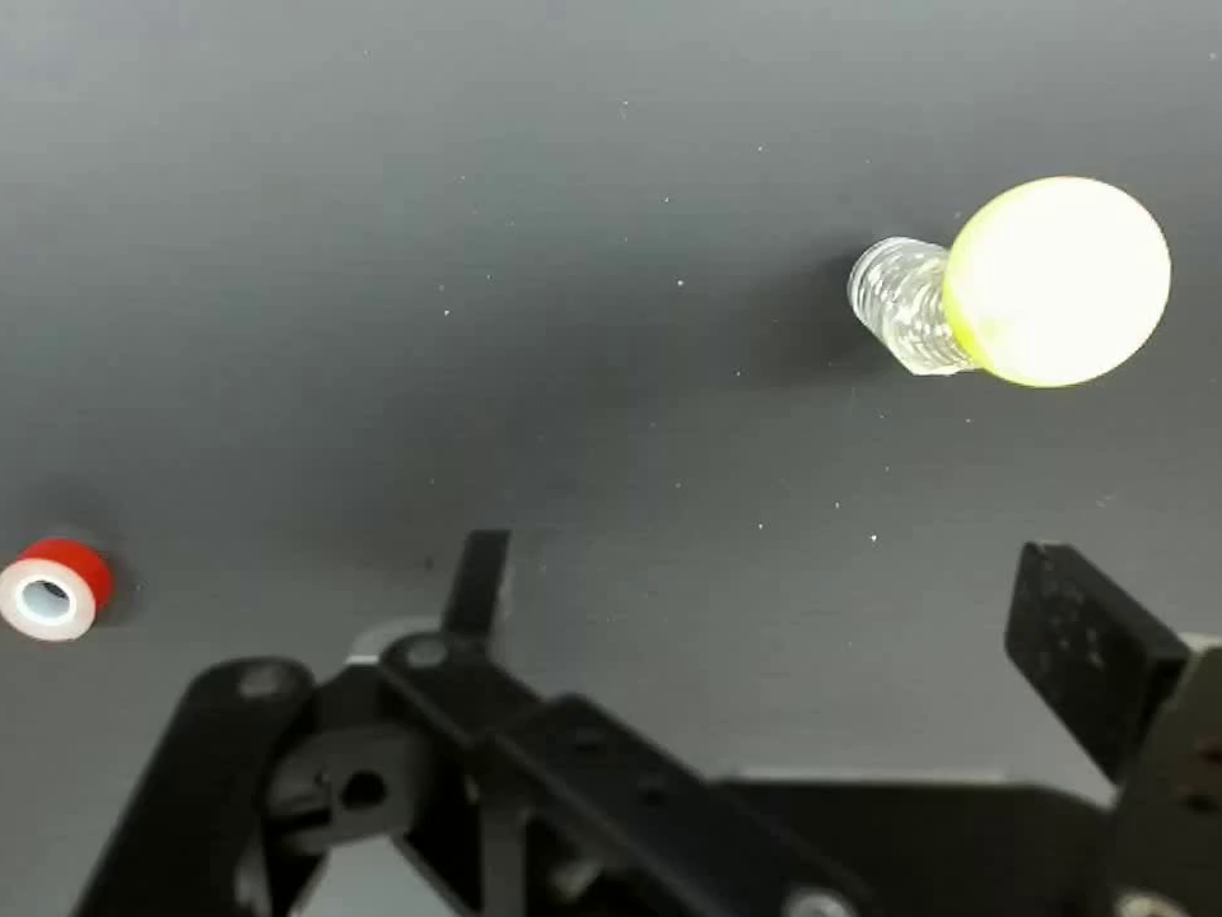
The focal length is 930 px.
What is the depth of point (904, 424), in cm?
52.3
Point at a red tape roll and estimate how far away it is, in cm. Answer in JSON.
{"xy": [52, 590], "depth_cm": 51.3}
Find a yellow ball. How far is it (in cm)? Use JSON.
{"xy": [1059, 252], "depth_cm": 32.4}
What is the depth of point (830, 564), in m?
0.556
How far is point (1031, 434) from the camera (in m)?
0.532
